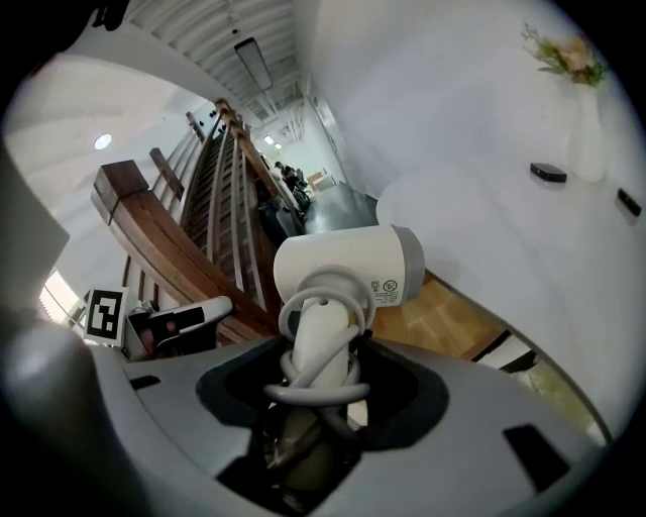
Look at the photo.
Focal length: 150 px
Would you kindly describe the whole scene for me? This is a wide fisheye view of a bright indoor space with white walls, with a brown railing on the left and a white table on the right. On the table are a white vase of flowers and two small black objects. In the middle is a white hair dryer with its grey cord wrapped around the handle.
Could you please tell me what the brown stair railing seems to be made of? It looks like wood.
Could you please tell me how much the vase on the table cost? Sorry, the photo can't show its price.
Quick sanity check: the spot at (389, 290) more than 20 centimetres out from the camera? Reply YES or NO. NO
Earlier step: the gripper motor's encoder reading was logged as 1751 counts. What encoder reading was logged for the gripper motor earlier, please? 1751 counts
